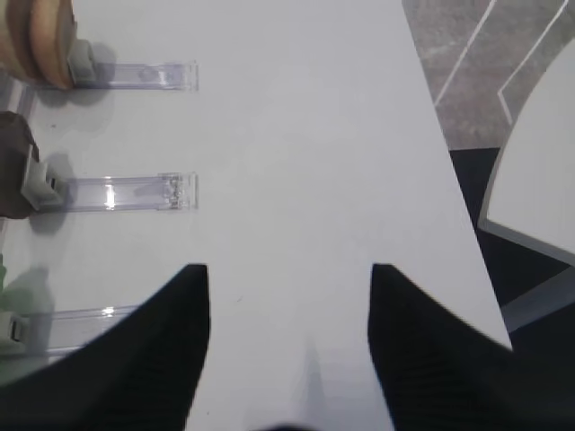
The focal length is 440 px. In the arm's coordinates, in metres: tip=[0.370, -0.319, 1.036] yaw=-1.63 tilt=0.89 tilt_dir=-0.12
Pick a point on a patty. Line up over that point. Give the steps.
Patty: pixel (14, 171)
Where the gripper would land: (261, 391)
Gap right in the image ≈ -0.203 m
Gap up in the image ≈ 0.155 m
Image right, in the arm's axes = (cos(yaw), sin(yaw)) = (cos(-1.63), sin(-1.63)) = (-0.059, -0.998)
Image up, in the arm's axes = (-sin(yaw), cos(yaw)) = (0.998, -0.059)
Move = gap right × image right + gap up × image up = -0.203 × (-0.059, -0.998) + 0.155 × (0.998, -0.059) = (0.167, 0.193) m
Target = tip + move = (0.370, -0.319) + (0.167, 0.193) = (0.537, -0.126) m
Distance to move = √(0.167² + 0.193²) = 0.255 m
Lined up already (within 0.02 m)? 0.255 ≥ 0.02, so no
